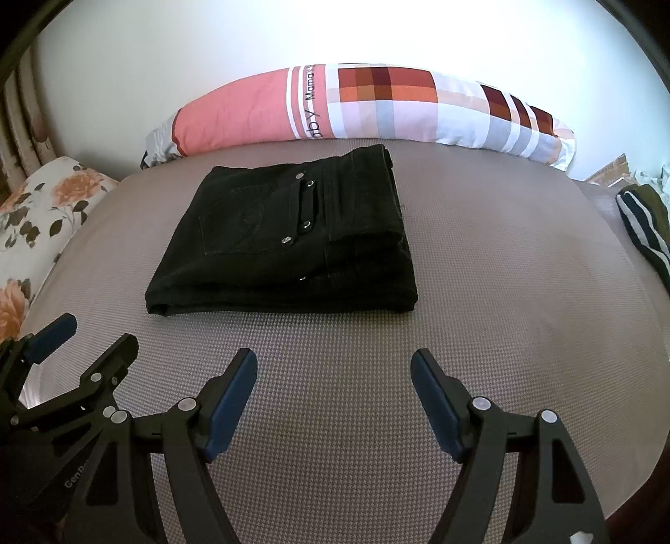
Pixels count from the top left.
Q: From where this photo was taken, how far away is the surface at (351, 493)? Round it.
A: ~5 inches
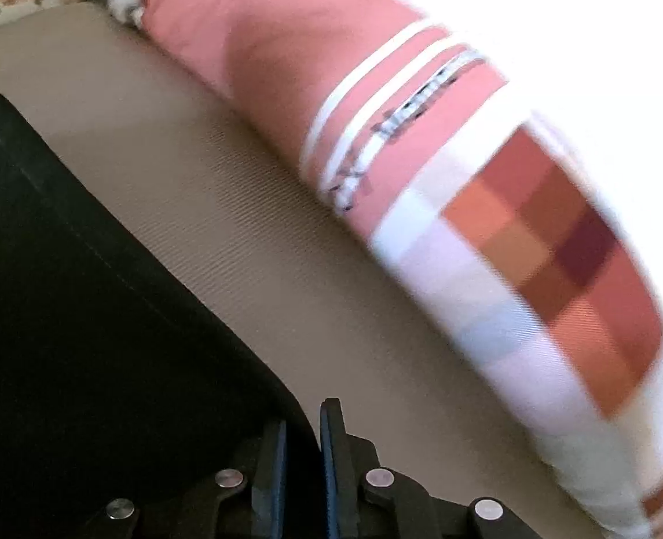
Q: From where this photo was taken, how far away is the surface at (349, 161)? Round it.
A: ~8 inches
